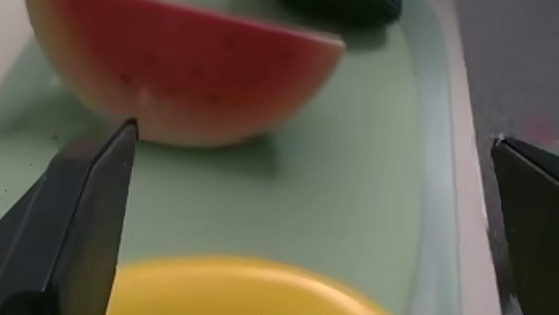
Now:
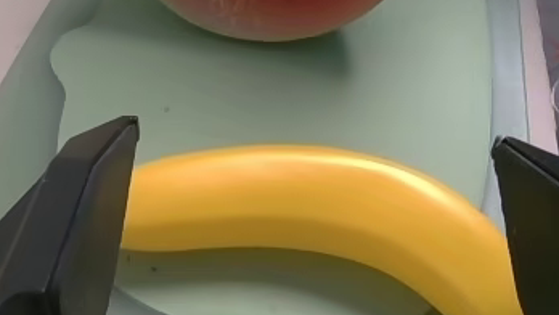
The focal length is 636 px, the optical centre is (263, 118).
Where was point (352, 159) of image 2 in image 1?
[266, 272]
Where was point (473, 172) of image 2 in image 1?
[401, 276]
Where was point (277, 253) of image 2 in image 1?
out of view
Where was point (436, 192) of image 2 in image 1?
[351, 304]
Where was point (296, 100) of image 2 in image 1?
[223, 205]
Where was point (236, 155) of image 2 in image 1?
[149, 270]
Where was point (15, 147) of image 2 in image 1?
out of view
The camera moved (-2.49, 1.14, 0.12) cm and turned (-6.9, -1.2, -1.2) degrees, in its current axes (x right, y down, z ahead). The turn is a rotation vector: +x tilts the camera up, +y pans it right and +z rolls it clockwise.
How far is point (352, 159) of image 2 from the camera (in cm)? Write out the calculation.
Match in image 1: (266, 272)
Lens distortion: small
Without the rotation = (266, 272) rotated by (6.9, 1.2, 1.2) degrees = (277, 193)
Shift in x = 277 − 352 = -75 px
Pixels from centre = 277 − 263 = 14 px
Depth = (focal length × move right − pixels from centre × move ahead) ÷ shift = (636 × (-2.49) − 14 × 0.12) ÷ (-75) = (-1583.64 − 1.68) ÷ (-75) = -1585.32 ÷ (-75) = 21.1 cm
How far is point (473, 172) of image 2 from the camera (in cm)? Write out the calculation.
Match in image 1: (401, 276)
Lens distortion: small
Without the rotation = (401, 276) rotated by (6.9, 1.2, 1.2) degrees = (409, 200)
Shift in x = 409 − 473 = -64 px
Pixels from centre = 409 − 263 = 146 px
Depth = (focal length × move right − pixels from centre × move ahead) ÷ shift = (636 × (-2.49) − 146 × 0.12) ÷ (-64) = (-1583.64 − 17.52) ÷ (-64) = -1601.16 ÷ (-64) = 25.0 cm
